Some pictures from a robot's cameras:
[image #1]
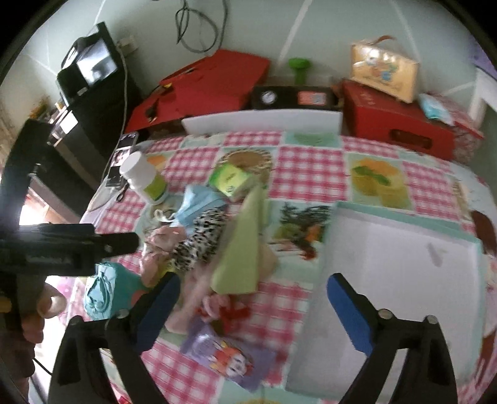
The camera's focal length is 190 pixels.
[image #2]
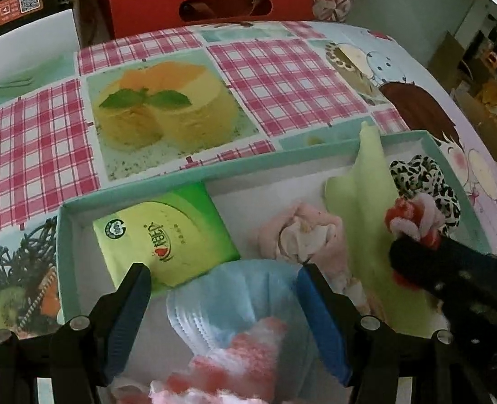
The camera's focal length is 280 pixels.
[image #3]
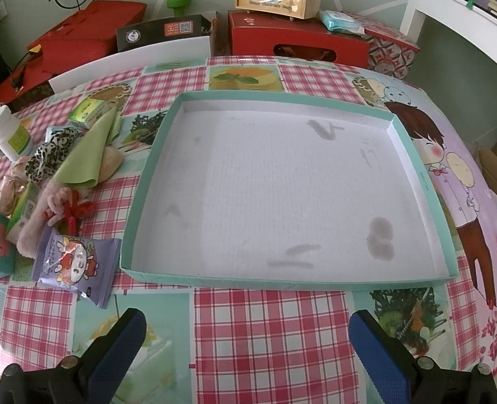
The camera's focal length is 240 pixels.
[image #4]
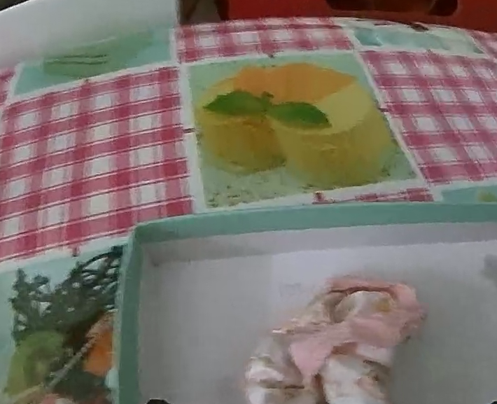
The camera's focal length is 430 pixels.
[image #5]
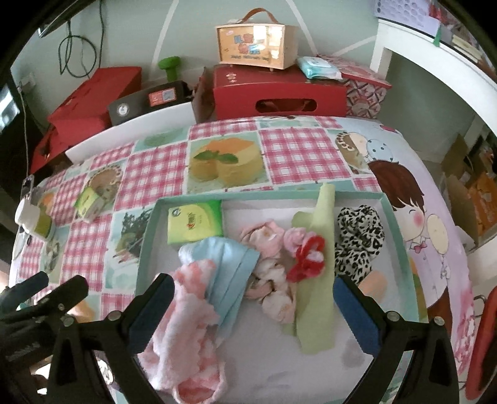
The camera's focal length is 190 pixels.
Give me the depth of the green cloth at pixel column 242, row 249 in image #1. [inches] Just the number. 8.3
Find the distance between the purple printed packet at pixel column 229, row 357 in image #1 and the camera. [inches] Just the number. 6.3
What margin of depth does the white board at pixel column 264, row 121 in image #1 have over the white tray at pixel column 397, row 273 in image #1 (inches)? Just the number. 8.3
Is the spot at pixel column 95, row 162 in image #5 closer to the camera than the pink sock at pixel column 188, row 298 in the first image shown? nope
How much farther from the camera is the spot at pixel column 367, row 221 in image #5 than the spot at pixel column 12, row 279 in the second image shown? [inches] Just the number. 2.1
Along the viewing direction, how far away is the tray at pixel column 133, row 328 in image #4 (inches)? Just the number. 5.9
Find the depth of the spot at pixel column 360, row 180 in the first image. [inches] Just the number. 10.5
